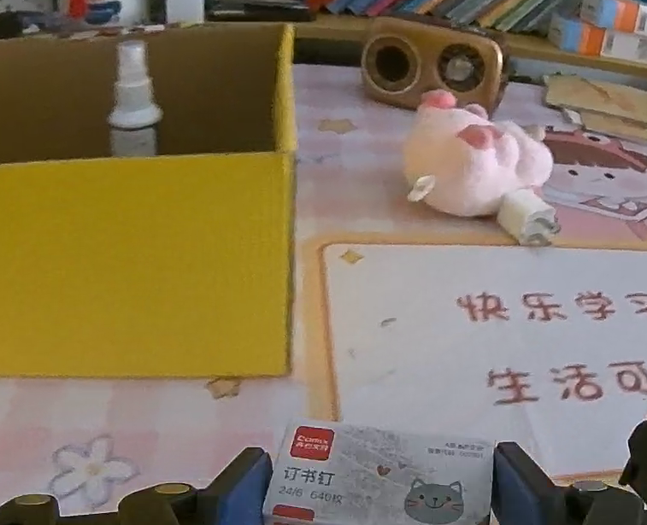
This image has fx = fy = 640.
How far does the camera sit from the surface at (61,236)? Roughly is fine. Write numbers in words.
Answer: Twenty-five centimetres.
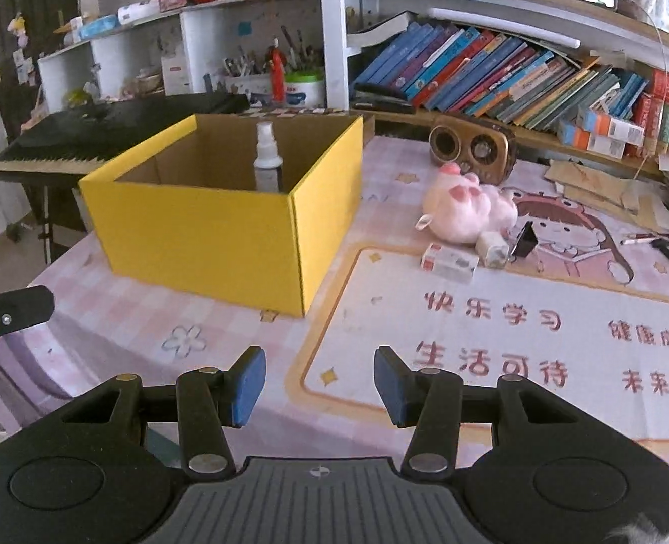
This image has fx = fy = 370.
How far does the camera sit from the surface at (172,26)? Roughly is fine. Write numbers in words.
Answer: Ninety-six centimetres.
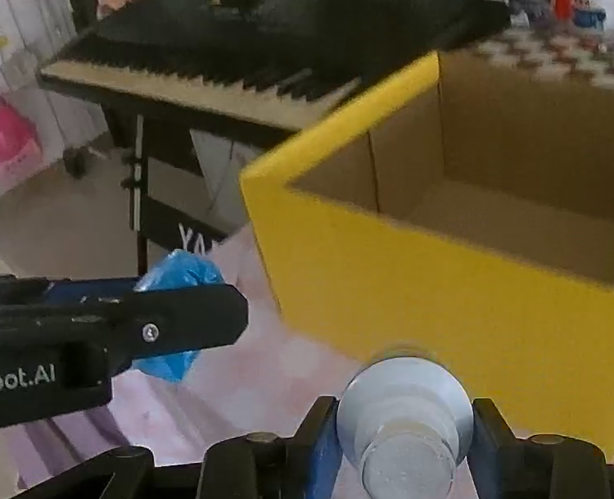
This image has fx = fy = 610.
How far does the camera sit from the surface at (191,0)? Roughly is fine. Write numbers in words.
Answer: One hundred twelve centimetres.
